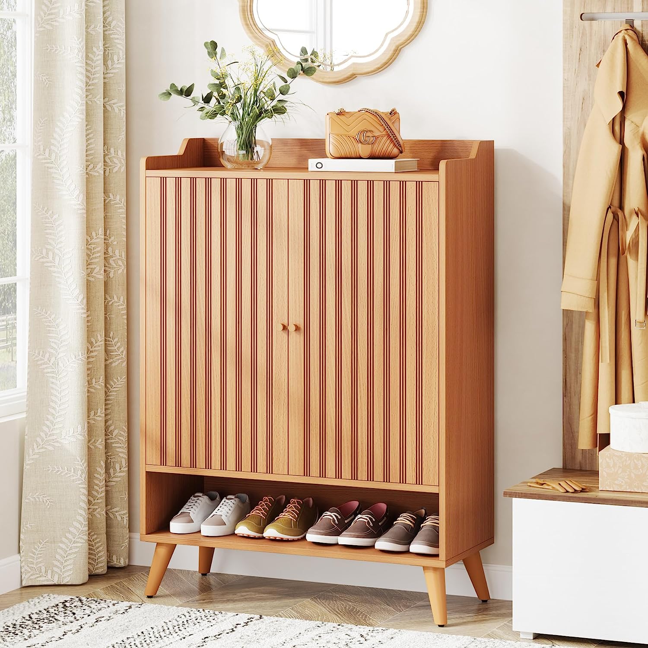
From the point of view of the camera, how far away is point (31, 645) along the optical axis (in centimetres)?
474

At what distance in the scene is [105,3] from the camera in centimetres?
577

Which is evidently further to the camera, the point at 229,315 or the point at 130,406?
the point at 130,406

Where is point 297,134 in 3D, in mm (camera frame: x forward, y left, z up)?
(5728, 83, 601)

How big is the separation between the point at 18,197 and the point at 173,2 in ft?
2.67

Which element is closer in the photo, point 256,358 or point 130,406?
point 256,358

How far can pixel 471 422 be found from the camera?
16.8 feet

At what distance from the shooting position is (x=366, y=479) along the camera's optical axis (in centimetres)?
502

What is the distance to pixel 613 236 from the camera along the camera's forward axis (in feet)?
16.3

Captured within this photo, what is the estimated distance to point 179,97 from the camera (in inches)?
233

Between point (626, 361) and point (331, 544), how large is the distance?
38.8 inches

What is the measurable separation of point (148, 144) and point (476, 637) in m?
2.08

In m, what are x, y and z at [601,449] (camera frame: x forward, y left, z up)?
(5.15, -0.79, -0.36)

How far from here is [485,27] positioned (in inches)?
210

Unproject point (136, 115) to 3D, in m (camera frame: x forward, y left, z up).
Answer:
(6.01, 0.62, 0.69)

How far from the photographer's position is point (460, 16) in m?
5.38

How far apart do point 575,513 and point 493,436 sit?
80cm

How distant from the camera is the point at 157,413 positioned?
5302 millimetres

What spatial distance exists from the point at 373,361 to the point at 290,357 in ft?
0.84

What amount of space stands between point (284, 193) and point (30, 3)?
4.13 feet
